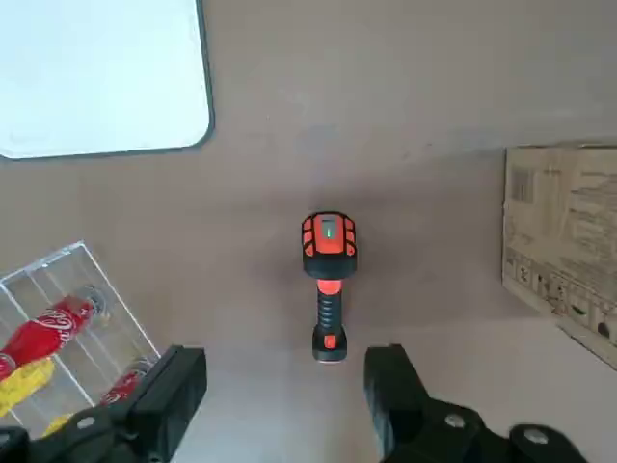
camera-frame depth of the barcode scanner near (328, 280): 45.4 cm
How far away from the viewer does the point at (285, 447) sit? 62.7 cm
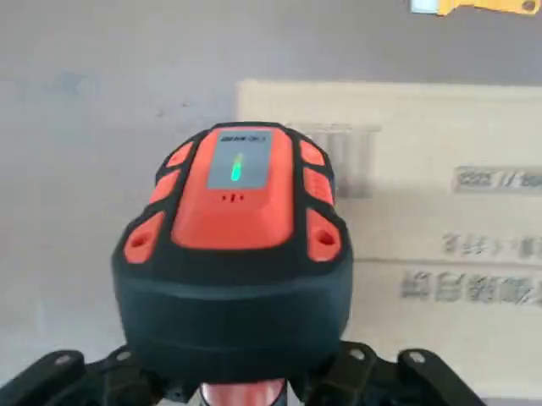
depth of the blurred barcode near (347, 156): 19.1 cm
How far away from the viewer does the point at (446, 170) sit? 19.0 cm
